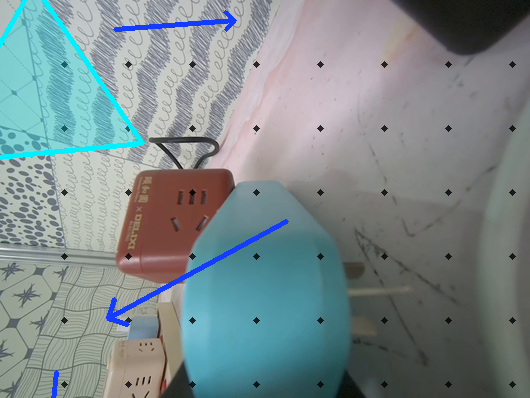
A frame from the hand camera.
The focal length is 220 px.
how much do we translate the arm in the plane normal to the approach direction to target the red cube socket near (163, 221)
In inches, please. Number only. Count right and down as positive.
[-1.9, -1.0]
